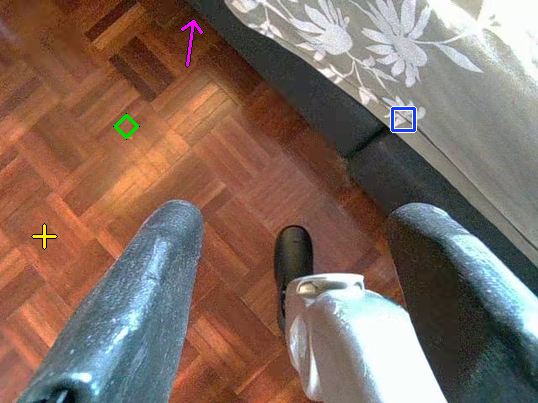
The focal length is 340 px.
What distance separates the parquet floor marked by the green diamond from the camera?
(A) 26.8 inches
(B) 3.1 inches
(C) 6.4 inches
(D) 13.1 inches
A
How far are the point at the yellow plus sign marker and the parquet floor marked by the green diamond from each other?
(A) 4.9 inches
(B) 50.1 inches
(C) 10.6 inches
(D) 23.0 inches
C
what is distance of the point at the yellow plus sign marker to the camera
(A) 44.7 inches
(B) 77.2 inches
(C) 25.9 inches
C
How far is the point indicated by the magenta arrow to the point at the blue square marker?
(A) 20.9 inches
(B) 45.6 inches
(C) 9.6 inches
A
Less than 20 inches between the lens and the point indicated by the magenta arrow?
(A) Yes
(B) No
B
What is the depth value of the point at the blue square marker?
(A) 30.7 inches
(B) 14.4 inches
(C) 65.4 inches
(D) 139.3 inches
B
